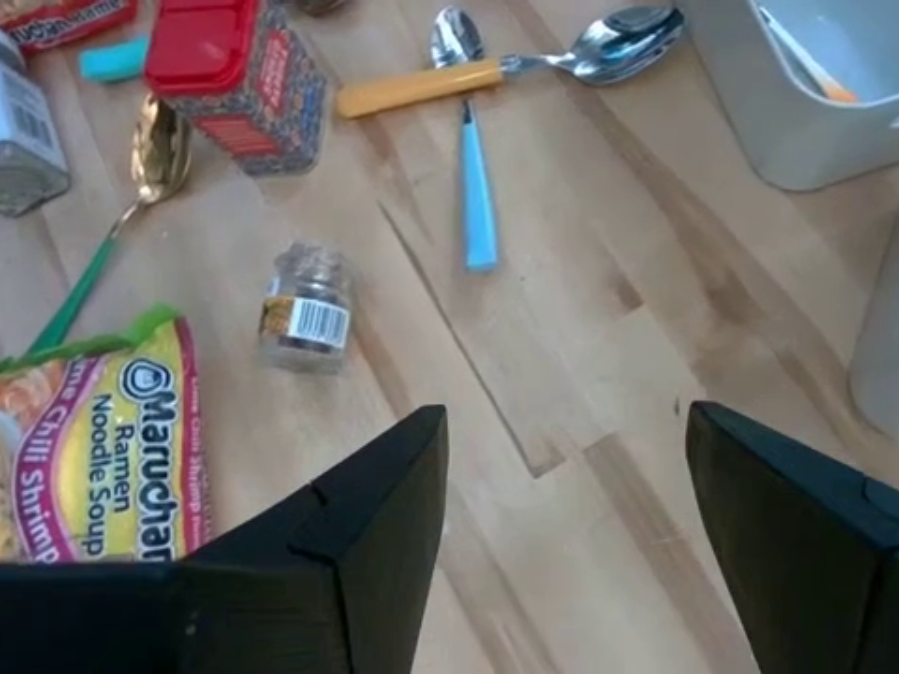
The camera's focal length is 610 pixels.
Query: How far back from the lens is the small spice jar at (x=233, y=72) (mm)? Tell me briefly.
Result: Its depth is about 266 mm.
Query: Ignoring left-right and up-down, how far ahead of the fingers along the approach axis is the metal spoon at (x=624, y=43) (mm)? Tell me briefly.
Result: 246 mm or so.
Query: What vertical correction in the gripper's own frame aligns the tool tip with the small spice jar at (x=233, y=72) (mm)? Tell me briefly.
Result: Go 70 mm up.
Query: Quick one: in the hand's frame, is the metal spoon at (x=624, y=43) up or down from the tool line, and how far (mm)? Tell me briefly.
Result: Go 85 mm up.
